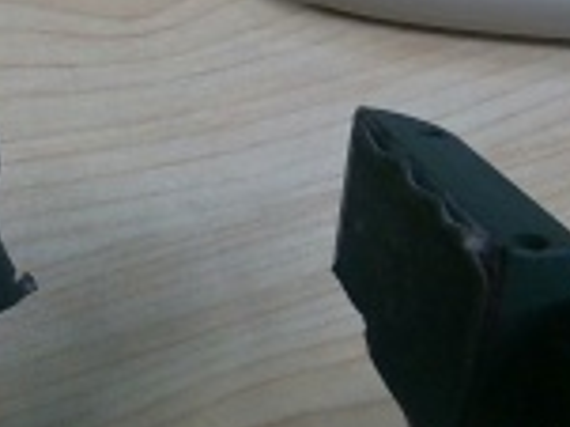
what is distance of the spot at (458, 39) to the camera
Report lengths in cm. 19.3 centimetres
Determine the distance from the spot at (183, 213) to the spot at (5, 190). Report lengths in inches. 1.3 inches
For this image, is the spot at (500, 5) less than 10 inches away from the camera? yes
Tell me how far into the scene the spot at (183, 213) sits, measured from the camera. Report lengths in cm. 14.9 centimetres
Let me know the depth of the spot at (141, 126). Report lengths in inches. 6.1 inches
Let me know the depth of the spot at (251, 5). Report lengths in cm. 17.9 centimetres
